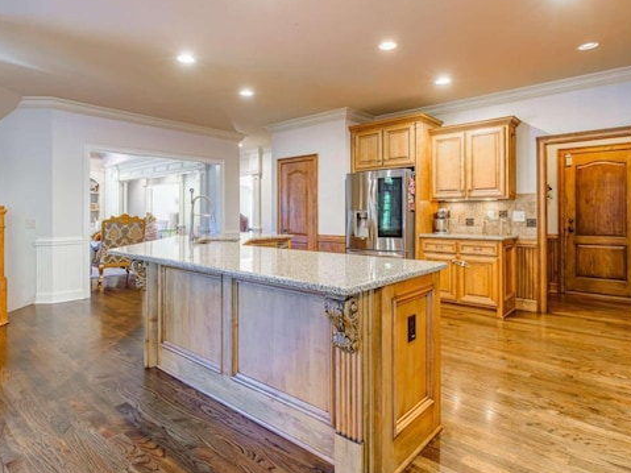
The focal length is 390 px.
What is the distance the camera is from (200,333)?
2553 mm

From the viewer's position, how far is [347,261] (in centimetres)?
219

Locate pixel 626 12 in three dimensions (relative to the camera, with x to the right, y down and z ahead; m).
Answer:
(2.22, -1.61, 2.90)

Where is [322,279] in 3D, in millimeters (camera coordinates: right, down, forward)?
(22, 175, 1606)

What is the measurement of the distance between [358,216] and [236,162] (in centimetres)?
296

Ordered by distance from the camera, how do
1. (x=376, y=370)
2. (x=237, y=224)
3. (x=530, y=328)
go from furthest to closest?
(x=237, y=224) → (x=530, y=328) → (x=376, y=370)

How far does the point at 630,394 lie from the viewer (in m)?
2.66

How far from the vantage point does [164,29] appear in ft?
9.50

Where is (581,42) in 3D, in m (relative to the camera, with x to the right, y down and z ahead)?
(2.24, -1.65, 3.40)

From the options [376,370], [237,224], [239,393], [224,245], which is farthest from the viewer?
[237,224]

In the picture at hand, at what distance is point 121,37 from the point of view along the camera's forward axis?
3005 mm

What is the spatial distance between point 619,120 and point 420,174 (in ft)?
6.64

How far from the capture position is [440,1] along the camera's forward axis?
8.66 feet

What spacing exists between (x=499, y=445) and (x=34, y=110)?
590 centimetres

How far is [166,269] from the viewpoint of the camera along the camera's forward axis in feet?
9.13

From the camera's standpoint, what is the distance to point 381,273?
1.77m

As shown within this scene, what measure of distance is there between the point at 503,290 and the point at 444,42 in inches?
106

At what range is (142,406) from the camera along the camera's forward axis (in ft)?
7.65

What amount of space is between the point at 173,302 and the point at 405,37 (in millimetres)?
2767

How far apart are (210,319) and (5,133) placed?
176 inches

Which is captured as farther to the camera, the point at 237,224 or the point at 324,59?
the point at 237,224

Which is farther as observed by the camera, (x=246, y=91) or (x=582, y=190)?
(x=582, y=190)

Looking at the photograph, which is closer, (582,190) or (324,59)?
(324,59)
